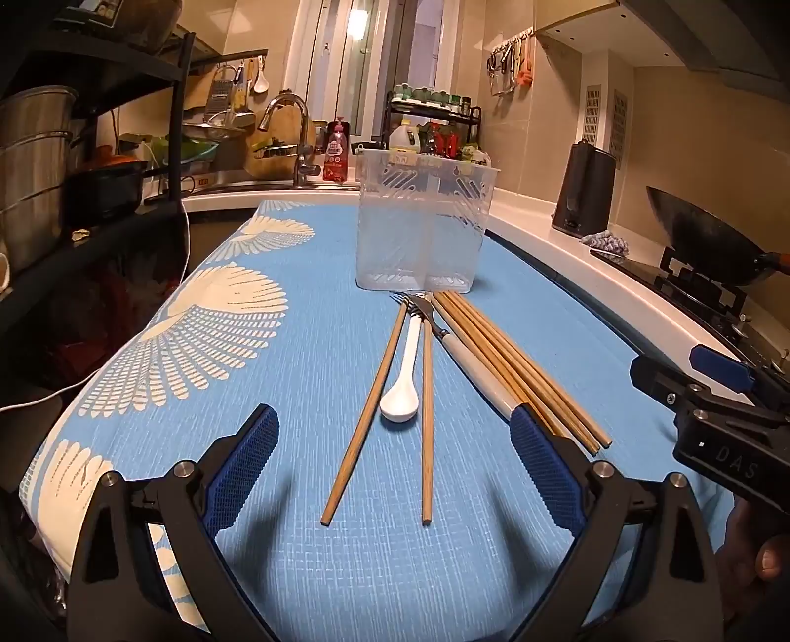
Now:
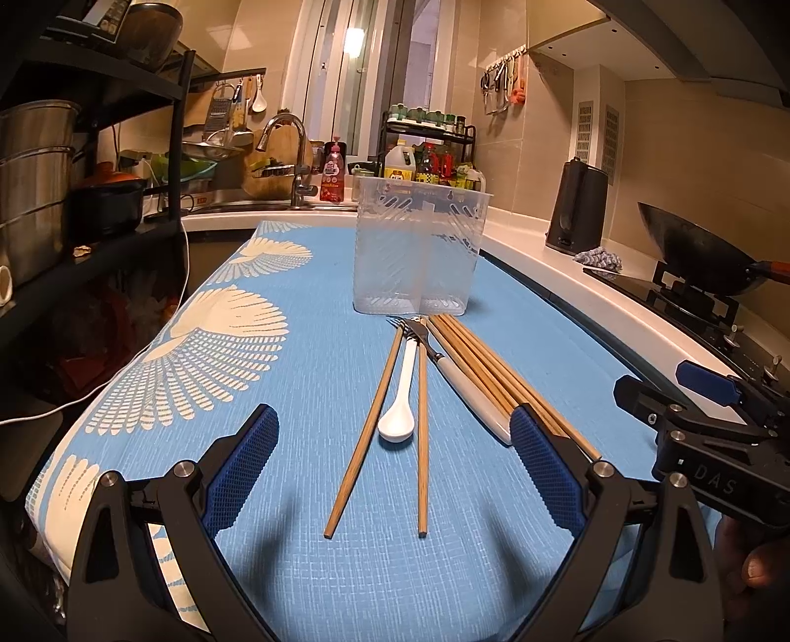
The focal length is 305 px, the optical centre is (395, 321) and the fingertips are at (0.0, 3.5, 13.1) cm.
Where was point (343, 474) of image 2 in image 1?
[342, 456]
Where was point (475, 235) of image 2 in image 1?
[480, 215]
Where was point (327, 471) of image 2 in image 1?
[325, 453]
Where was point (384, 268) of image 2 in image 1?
[387, 245]
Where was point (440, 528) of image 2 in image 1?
[445, 515]
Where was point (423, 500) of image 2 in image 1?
[428, 485]
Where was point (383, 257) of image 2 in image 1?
[387, 234]
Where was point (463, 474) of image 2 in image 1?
[470, 457]
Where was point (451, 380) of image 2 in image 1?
[457, 358]
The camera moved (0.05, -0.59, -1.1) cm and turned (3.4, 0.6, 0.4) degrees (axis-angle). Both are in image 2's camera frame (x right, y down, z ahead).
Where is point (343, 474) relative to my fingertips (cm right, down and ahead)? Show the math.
In image 1: (342, 456)
Lens distortion: too large to triangulate
Estimated depth ≈ 15.5 cm
Right of the camera ≈ -3.0 cm
Down from the camera ≈ 8.7 cm
From the fingertips = (right, down, depth) − fingertips = (-3.0, 8.7, 15.5) − (0.0, 3.5, 13.1) = (-3.0, 5.2, 2.4) cm
Between the fingers? no
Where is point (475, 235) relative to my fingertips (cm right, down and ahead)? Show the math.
In image 1: (480, 215)
Lens distortion: small
With the camera's turn undone = (480, 215) rotated by (-3.4, -0.6, -0.4) degrees = (474, 235)
Disparity in x = 474 − 475 = -1 px, too small to triangulate
Estimated depth ≈ 33.8 cm
Right of the camera ≈ 9.3 cm
Down from the camera ≈ -10.0 cm
From the fingertips = (right, down, depth) − fingertips = (9.3, -10.0, 33.8) − (0.0, 3.5, 13.1) = (9.3, -13.5, 20.7) cm
Between the fingers? no
